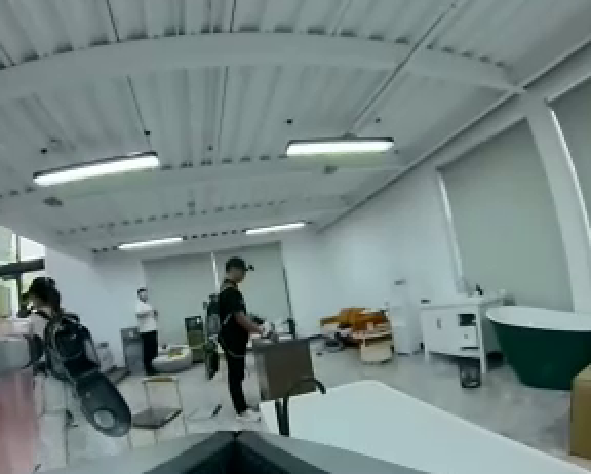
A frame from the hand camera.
I need to know if the spot at (413,138) is closer than 30 feet to the camera.
A: Yes
B: No
Answer:
A
I need to know if the spot at (142,261) is closer than 8.1 feet to the camera.
A: Yes
B: No
Answer:
B
I need to know if the spot at (495,341) is closer than 20 feet to the camera.
A: No
B: Yes
Answer:
B
